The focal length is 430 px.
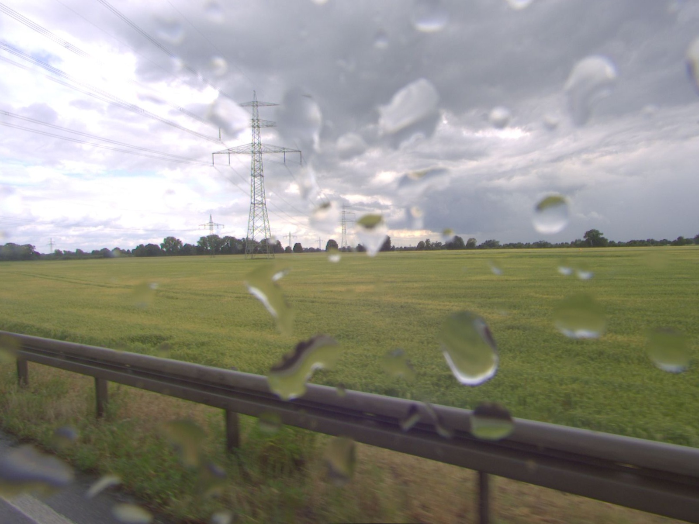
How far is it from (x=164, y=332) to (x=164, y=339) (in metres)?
0.44

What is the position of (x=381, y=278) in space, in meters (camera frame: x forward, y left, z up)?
(43.22, -3.27, -1.62)

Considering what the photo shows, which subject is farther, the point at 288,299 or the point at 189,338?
the point at 288,299

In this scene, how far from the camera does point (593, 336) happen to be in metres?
12.9

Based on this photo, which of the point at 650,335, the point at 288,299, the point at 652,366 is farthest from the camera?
the point at 288,299

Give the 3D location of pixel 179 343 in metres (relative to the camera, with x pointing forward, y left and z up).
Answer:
(13.00, 5.00, -2.33)

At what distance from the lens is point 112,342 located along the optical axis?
475 inches

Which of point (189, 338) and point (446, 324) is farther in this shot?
point (446, 324)

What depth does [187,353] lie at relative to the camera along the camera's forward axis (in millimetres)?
10970

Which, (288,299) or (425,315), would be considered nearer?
(425,315)

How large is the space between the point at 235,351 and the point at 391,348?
4261 millimetres

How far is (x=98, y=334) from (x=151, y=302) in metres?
11.8

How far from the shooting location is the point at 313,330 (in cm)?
1528

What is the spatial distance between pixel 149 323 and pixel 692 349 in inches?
709

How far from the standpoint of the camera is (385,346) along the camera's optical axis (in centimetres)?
1253

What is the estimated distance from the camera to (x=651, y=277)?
36.9m

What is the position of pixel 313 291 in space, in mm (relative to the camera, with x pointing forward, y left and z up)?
(29821, 2421, -1941)

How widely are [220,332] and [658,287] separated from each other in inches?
1136

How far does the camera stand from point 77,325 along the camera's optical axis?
1641 cm

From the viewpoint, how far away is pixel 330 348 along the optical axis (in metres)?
11.8

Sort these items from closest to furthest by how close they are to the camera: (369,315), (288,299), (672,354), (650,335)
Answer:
(672,354), (650,335), (369,315), (288,299)

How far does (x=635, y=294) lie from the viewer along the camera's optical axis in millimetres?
24595

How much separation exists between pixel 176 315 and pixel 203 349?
9.12m
